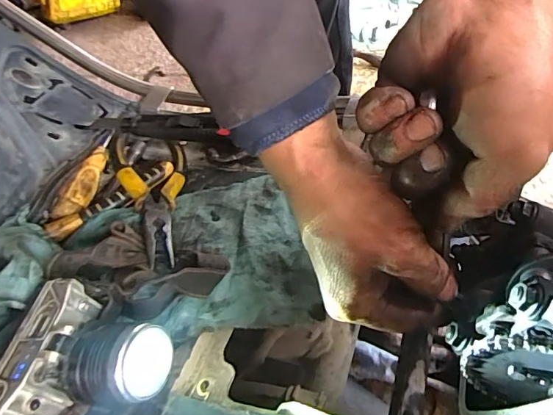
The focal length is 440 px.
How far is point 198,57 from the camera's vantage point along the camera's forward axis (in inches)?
8.69

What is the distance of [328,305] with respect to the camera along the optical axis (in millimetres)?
249

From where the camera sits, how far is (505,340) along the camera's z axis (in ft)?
0.638

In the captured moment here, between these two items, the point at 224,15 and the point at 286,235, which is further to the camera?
the point at 286,235

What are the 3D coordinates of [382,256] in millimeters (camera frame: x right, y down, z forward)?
(54, 24, 217)

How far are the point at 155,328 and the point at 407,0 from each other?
4.611ft

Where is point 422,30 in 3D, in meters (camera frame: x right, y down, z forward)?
(0.065, -0.079, 0.181)

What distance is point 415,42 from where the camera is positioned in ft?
0.608

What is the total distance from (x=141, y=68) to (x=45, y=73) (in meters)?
0.762

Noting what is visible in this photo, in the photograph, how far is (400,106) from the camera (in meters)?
0.185

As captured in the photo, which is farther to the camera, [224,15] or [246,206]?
[246,206]

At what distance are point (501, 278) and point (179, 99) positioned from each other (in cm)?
43.6

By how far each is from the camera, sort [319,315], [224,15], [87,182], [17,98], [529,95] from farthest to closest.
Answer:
[17,98] → [87,182] → [319,315] → [224,15] → [529,95]

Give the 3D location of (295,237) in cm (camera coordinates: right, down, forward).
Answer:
(1.8, 2.4, 37.9)

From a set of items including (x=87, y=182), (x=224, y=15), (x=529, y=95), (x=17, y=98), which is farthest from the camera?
(x=17, y=98)

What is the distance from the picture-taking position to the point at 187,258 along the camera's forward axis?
35.3cm

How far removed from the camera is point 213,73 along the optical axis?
221 mm

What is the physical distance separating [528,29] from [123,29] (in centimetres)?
155.8

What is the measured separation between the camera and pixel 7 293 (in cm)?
31.6

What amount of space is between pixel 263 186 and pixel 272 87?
0.199 metres

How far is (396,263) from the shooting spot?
8.49 inches

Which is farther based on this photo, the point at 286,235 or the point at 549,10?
the point at 286,235

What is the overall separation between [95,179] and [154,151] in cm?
7.0
